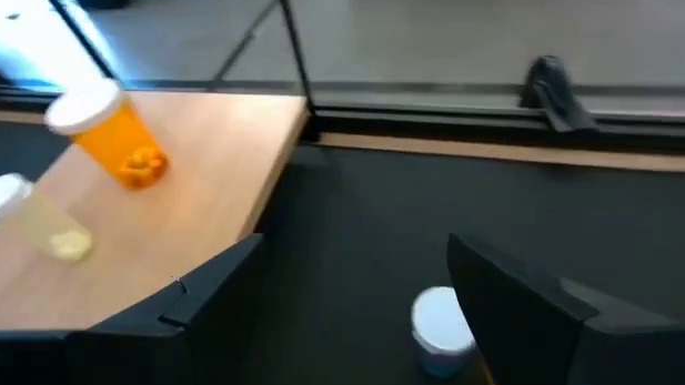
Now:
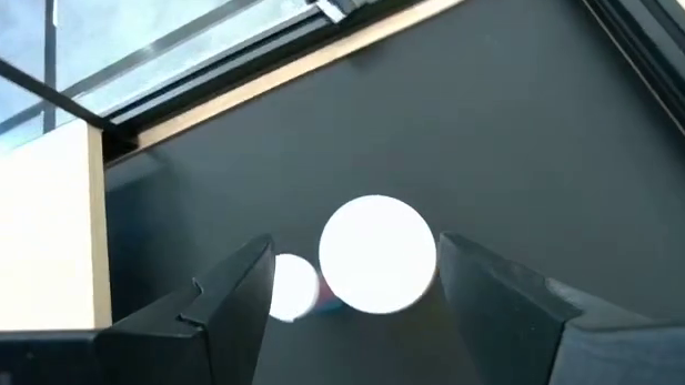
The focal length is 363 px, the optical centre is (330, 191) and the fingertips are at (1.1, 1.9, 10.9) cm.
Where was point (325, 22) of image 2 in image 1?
[545, 127]
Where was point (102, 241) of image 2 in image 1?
[266, 194]
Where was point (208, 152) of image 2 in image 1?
[377, 175]
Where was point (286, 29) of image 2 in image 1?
[507, 116]
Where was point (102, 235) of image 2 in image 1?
[268, 190]
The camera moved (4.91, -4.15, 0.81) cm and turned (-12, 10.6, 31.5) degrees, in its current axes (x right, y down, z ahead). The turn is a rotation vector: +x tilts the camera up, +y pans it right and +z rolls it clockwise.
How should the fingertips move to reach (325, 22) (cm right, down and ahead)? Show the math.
In image 1: (545, 127)
Lens distortion: small
Without the rotation = (545, 127) rotated by (12, -10.6, -31.5) degrees = (396, -33)
Parallax in x = 396 - 325 = 71 px
Pixels from centre = 396 - 330 = 66 px
Depth = (focal length · move right - pixels from centre · move ahead) / parallax = (363 · 4.91 - 66 · 0.81) / 71 = (1782.33 - 53.46) / 71 = 1728.87 / 71 = 24.4 cm
Right of the camera = (x - centre x) · depth / focal length = (325 - 330) · 24.4 / 363 = -0.3 cm
Down from the camera = (y - centre y) · depth / focal length = (22 - 191) · 24.4 / 363 = -11.4 cm
From the fingertips = (right, down, depth) - fingertips = (-0.3, -11.4, 24.4) - (1.1, 1.9, 10.9) = (-1.4, -13.3, 13.5) cm
Between the fingers? no
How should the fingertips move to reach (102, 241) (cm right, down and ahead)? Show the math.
In image 1: (266, 194)
Lens distortion: small
Without the rotation = (266, 194) rotated by (12, -10.6, -31.5) degrees = (187, 173)
Parallax in x = 187 - 102 = 85 px
Pixels from centre = 187 - 330 = -143 px
Depth = (focal length · move right - pixels from centre · move ahead) / parallax = (363 · 4.91 - (-143) · 0.81) / 85 = (1782.33 - (-115.83)) / 85 = 1898.16 / 85 = 22.3 cm
Right of the camera = (x - centre x) · depth / focal length = (102 - 330) · 22.3 / 363 = -14.0 cm
Down from the camera = (y - centre y) · depth / focal length = (241 - 191) · 22.3 / 363 = 3.1 cm
From the fingertips = (right, down, depth) - fingertips = (-14.0, 3.1, 22.3) - (1.1, 1.9, 10.9) = (-15.1, 1.2, 11.4) cm
Between the fingers? no
